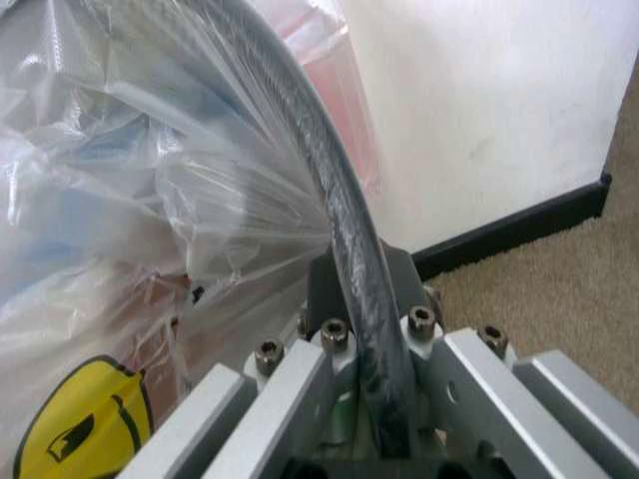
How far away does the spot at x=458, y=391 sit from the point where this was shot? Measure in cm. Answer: 7.6
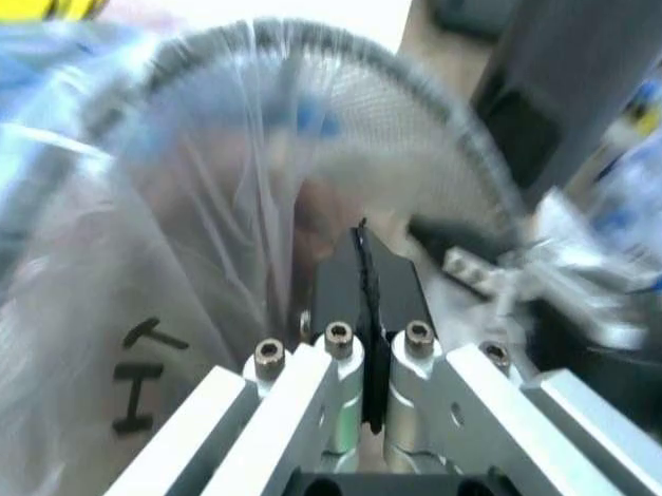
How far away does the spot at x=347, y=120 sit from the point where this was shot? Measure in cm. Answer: 16.5
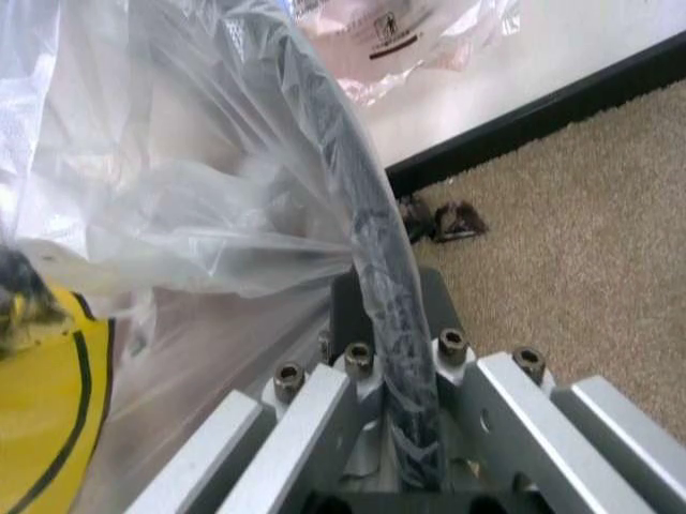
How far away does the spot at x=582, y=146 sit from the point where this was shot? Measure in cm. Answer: 41.8
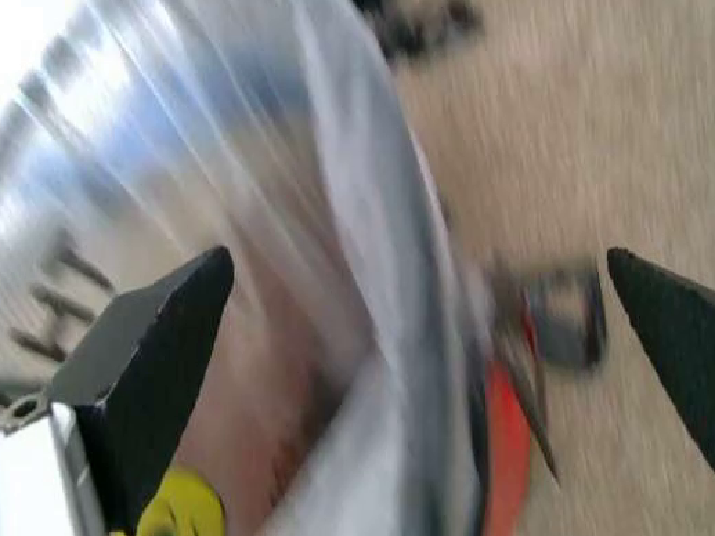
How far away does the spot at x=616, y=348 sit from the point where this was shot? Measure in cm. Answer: 29.6
